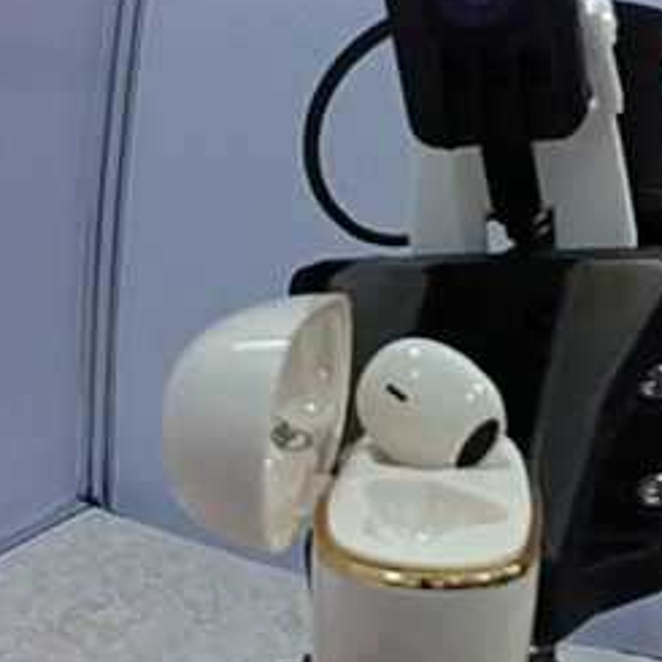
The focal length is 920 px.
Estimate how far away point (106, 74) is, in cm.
99.0
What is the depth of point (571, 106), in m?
0.169
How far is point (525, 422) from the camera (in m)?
0.182
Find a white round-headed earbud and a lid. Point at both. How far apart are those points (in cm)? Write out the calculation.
White round-headed earbud: at (430, 406), depth ≈ 9.6 cm
Lid: at (255, 398), depth ≈ 8.7 cm
Gap in the image plane ≈ 1.7 cm
Depth gap = 9.6 - 8.7 = 0.9 cm
Straight-line distance = sqrt(gap in the image plane^2 + depth gap^2) = sqrt(1.7^2 + 0.9^2) = 1.9 cm
